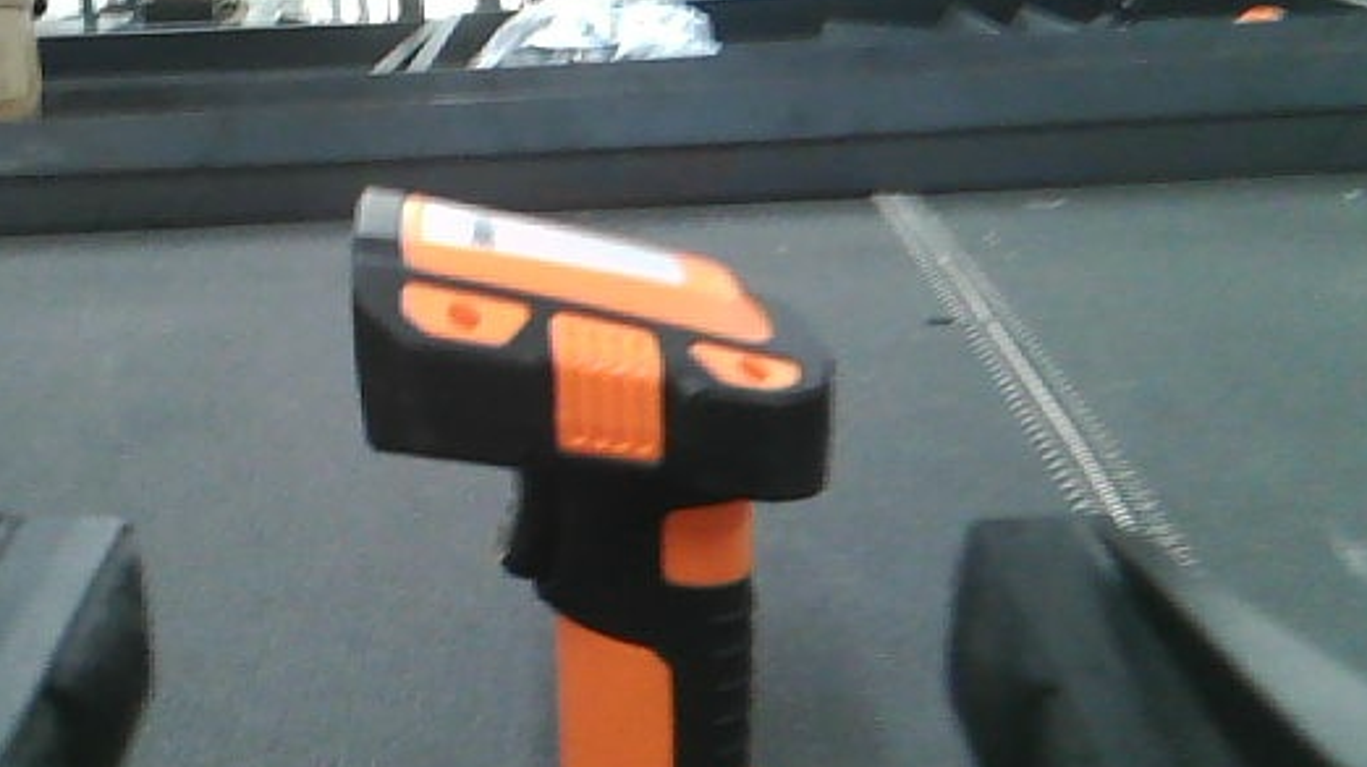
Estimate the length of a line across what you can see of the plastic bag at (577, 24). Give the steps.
Actual size ≈ 26.7 cm
Edges: (499, 29), (708, 18)
Size in pixels = √((708 − 499)² + (29 − 18)²) = 209 px
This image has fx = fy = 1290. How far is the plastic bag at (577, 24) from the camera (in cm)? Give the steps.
Distance = focal length × actual size ÷ size in pixels = 1290 × 26.7 ÷ 209 = 164.8 cm
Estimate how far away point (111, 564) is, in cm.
10.3
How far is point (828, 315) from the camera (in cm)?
66.8
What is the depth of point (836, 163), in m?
0.84
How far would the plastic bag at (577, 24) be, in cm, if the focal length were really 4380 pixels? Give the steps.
Distance = focal length × actual size ÷ size in pixels = 4380 × 26.7 ÷ 209 = 559.6 cm
